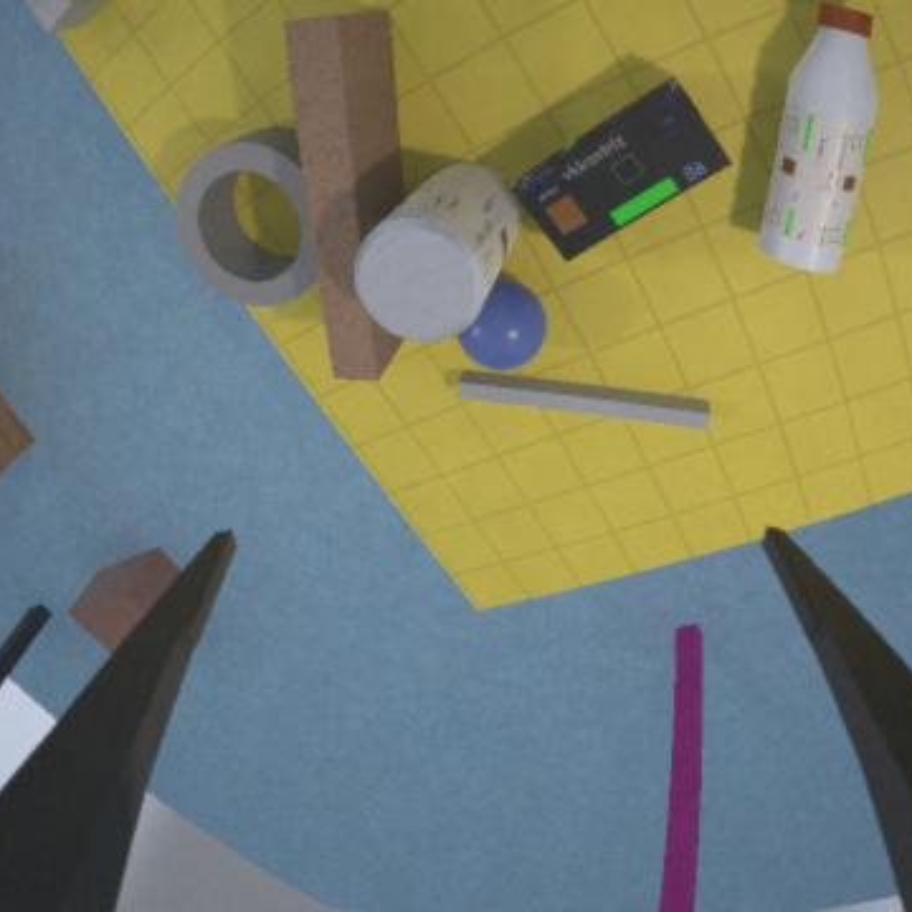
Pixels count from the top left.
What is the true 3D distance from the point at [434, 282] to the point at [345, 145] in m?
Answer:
0.089 m
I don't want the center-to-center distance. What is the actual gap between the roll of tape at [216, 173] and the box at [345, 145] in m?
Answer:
0.005 m
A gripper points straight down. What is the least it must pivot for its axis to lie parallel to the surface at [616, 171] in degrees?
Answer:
90 degrees
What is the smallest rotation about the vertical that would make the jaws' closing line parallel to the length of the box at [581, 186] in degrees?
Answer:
39 degrees
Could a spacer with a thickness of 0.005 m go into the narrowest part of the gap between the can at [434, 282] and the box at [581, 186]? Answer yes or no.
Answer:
yes
